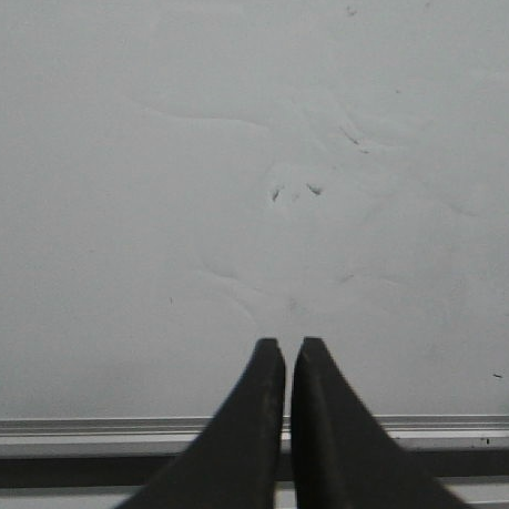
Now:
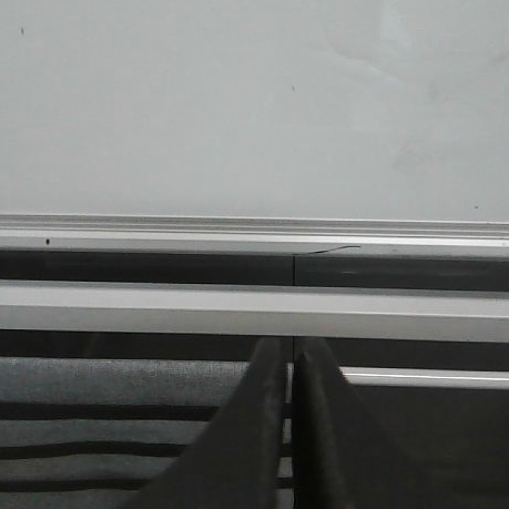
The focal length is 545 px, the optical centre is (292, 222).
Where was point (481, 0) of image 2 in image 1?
[325, 236]
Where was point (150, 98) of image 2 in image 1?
[29, 305]
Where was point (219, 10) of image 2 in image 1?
[104, 233]
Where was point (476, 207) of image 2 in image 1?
hidden
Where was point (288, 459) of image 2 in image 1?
on the gripper
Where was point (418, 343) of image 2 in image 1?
out of view
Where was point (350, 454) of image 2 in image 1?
on the gripper
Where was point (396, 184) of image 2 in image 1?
hidden
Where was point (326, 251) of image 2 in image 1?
hidden
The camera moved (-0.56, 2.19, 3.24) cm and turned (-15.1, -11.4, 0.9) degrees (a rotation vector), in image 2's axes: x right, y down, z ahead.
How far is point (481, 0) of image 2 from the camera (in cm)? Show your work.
In image 1: (325, 236)
Lens distortion: small
With the camera's turn undone = (325, 236) rotated by (15.1, 11.4, -0.9) degrees = (439, 86)
Shift in y = 86 - 0 = 86 px
Pixels from centre = 86 - 222 = -136 px
Depth = (focal length * move down - pixels from centre * move ahead) / shift = (545 * 2.19 - (-136) * 3.24) / 86 = (1193.55 - (-440.64)) / 86 = 1634.19 / 86 = 19.0 cm
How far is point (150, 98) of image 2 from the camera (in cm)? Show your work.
In image 1: (29, 305)
Lens distortion: small
With the camera's turn undone = (29, 305) rotated by (15.1, 11.4, -0.9) degrees = (154, 162)
Shift in y = 162 - 98 = 64 px
Pixels from centre = 162 - 222 = -60 px
Depth = (focal length * move down - pixels from centre * move ahead) / shift = (545 * 2.19 - (-60) * 3.24) / 64 = (1193.55 - (-194.4)) / 64 = 1387.95 / 64 = 21.7 cm
